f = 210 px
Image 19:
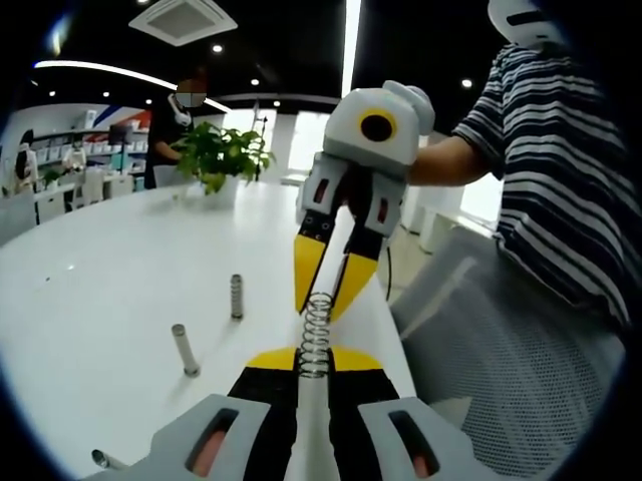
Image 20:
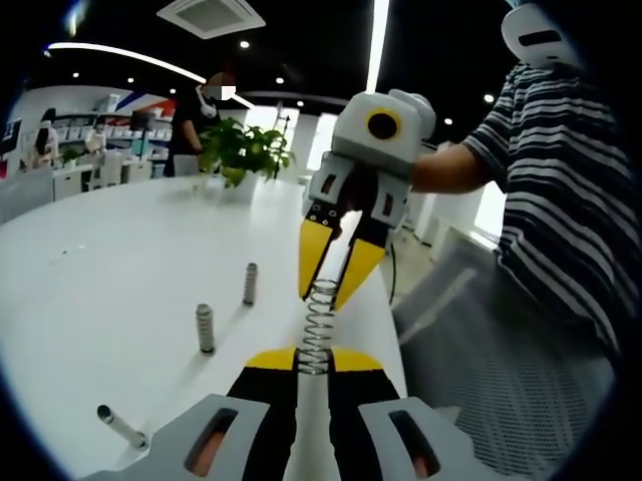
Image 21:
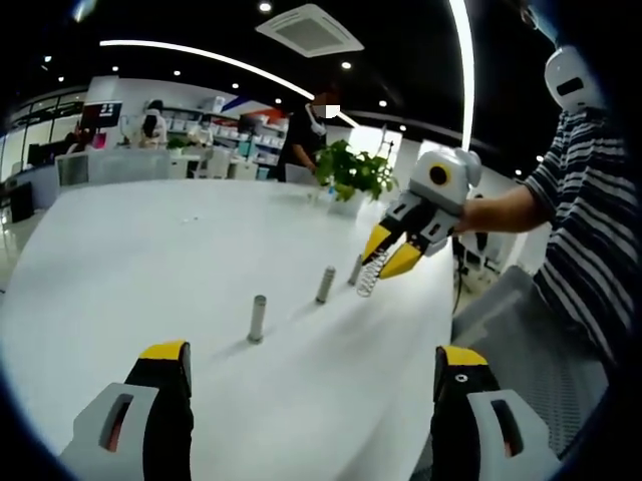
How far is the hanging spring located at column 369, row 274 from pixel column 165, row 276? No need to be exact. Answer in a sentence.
It comes to 28 cm.

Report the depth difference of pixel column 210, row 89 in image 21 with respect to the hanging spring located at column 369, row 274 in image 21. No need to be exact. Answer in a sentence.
Depth difference is 318 cm.

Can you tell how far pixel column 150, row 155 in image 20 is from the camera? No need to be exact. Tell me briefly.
Close to 297 cm.

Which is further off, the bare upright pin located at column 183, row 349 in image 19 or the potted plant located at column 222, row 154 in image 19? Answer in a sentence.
The potted plant lies farther out.

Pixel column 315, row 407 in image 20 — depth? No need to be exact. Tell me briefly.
Roughly 15 cm from the viewpoint.

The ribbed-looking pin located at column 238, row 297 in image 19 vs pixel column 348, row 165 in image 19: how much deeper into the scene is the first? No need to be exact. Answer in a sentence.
The ribbed-looking pin located at column 238, row 297 in image 19 is 6 cm farther back.

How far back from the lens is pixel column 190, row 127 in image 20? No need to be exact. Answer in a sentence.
It's 103 cm away.

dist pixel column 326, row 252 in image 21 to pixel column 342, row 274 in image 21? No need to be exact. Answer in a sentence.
It comes to 10 cm.

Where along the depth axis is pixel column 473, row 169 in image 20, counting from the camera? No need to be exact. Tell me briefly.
Somewhere near 28 cm.

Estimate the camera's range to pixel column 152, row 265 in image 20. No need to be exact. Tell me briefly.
Approximately 27 cm.

